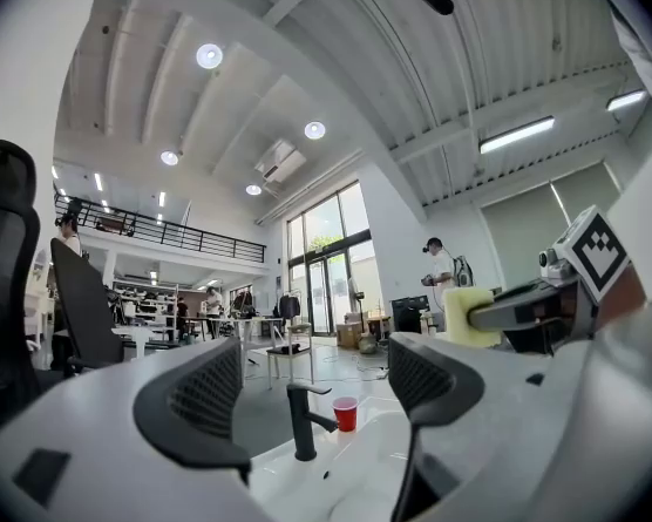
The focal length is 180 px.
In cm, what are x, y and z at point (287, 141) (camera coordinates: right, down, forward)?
(-102.5, -330.7, 422.1)

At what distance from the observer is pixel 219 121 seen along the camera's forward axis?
358.8 cm

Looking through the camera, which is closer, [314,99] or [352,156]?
[314,99]

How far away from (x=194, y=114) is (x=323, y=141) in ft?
12.399

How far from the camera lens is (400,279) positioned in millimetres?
3663

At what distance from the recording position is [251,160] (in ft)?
16.355

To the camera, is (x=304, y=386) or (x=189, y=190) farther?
(x=189, y=190)

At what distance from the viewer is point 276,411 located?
115.0cm

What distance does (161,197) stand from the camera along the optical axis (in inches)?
161.74

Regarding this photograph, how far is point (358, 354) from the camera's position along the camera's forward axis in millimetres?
2907

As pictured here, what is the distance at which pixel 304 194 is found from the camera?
18.733 ft

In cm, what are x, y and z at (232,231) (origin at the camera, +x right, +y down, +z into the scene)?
(-345.8, -107.5, 601.5)

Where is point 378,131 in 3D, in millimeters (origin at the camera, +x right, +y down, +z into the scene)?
(620, -1479, 1722)

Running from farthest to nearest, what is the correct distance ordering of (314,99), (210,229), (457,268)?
1. (210,229)
2. (457,268)
3. (314,99)

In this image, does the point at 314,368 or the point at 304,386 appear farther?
the point at 314,368

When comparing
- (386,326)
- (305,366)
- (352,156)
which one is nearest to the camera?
(305,366)

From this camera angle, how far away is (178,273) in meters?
5.021

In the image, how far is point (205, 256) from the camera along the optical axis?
16.487 feet

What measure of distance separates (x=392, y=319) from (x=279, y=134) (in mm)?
5596

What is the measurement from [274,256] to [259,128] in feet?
14.382

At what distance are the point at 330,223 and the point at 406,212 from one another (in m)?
2.514

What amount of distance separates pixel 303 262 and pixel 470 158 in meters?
5.244

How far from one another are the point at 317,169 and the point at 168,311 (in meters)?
6.325
